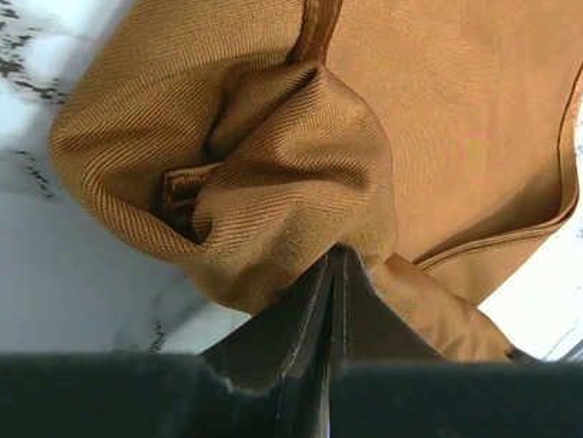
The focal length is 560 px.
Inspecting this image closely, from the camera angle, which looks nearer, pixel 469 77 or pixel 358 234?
pixel 358 234

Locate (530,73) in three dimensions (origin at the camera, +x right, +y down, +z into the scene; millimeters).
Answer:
(92, -56, 204)

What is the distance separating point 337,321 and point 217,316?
0.209 feet

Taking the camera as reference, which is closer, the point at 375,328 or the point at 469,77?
the point at 375,328

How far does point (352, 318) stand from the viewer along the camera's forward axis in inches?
3.74

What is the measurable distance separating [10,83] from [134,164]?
0.025 meters

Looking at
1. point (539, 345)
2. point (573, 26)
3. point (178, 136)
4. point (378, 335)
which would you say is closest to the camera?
point (378, 335)

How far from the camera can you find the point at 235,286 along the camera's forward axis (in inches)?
4.94

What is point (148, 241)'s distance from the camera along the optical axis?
0.109 metres

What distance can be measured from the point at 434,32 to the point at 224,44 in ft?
0.241

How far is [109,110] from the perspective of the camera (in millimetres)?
98

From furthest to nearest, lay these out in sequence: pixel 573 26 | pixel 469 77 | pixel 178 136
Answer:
pixel 573 26
pixel 469 77
pixel 178 136

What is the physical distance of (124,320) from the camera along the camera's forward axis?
0.433 ft

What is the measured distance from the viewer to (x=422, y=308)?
0.684ft

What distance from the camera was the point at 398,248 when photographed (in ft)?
0.647

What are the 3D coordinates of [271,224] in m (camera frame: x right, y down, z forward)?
(-0.004, 0.001, 0.116)

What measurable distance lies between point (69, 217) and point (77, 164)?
14 mm

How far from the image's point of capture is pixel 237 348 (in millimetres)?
84

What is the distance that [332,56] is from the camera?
13.0 cm

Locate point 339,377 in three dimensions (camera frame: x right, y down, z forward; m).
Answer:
(0.003, 0.009, 0.034)

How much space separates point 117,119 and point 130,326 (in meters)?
0.054

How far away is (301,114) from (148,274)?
50 millimetres
